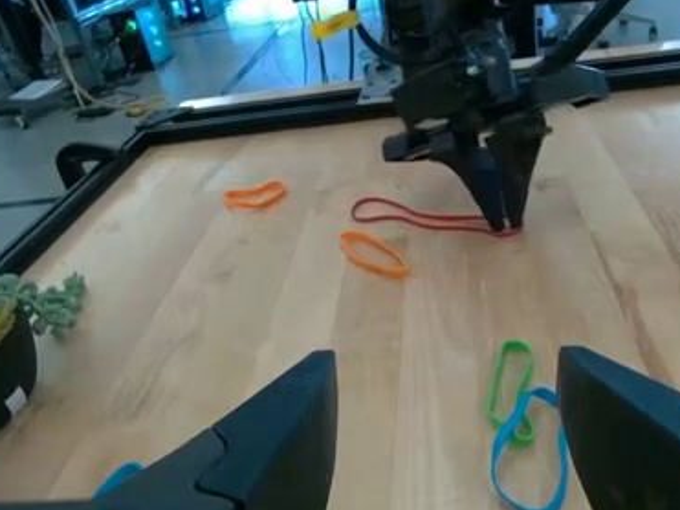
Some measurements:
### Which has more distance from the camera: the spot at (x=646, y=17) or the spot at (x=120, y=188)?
The spot at (x=646, y=17).

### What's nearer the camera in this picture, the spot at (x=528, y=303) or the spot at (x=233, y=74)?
The spot at (x=528, y=303).

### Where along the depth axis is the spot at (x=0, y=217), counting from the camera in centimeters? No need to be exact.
285 centimeters.

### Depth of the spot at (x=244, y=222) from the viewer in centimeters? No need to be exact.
55 centimeters.

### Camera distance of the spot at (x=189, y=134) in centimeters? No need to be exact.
76 centimeters.

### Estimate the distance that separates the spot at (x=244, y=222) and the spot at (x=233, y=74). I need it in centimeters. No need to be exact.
356 centimeters.

